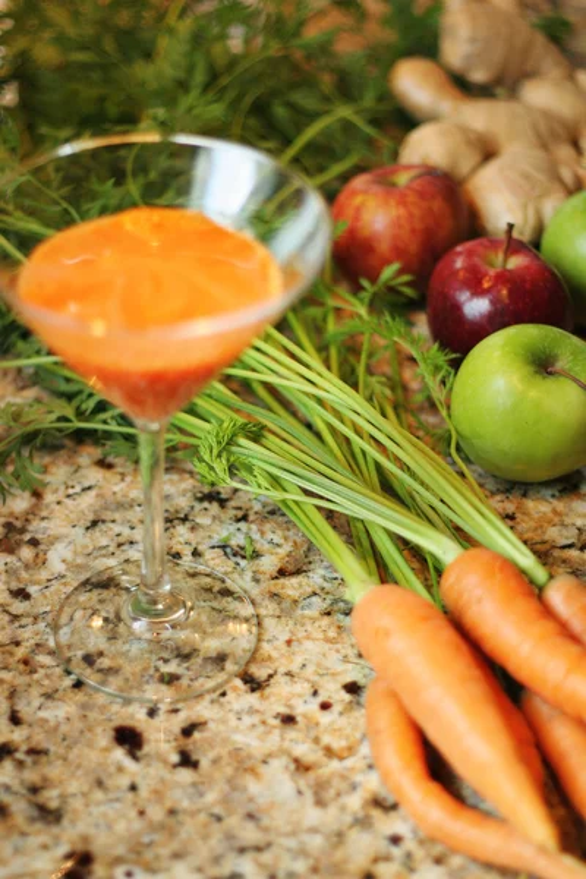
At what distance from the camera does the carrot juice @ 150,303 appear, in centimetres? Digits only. 53.3
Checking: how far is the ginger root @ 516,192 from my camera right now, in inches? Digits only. 32.1
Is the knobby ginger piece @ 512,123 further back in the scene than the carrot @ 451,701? yes
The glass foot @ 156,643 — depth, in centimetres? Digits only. 62.3
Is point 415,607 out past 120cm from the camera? no
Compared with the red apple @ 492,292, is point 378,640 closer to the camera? yes
